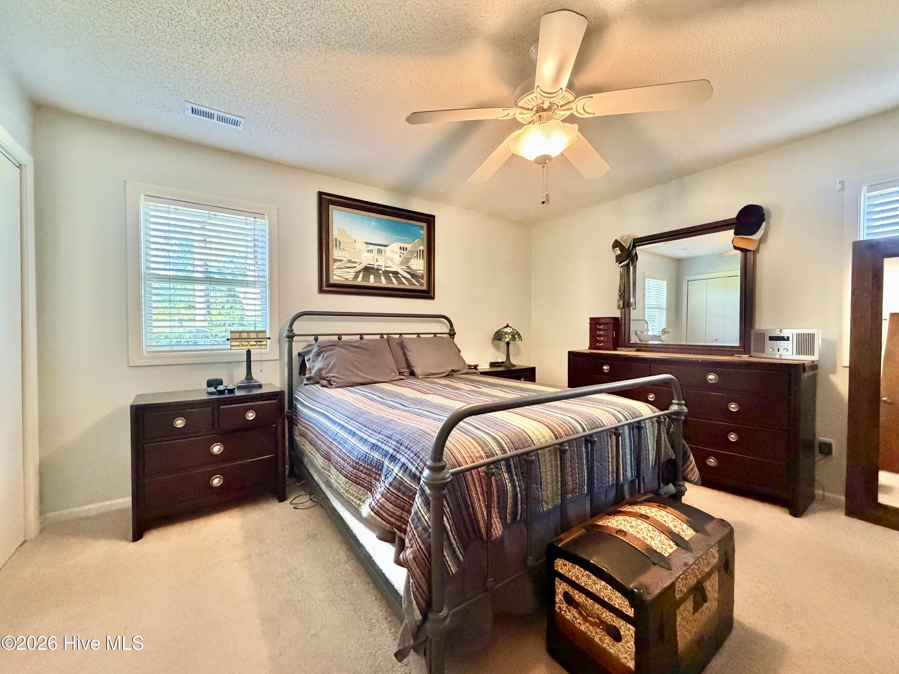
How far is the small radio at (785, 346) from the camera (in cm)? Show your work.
Endpoints: (751, 342), (820, 344)
Physical size ≈ 47.3 cm
Size in the image = √((820 - 751)² + (344 - 342)²) = 69 px
Focal length ≈ 360 px
Depth = focal length · physical size / size in the image = 360 · 47.3 / 69 = 246.8 cm
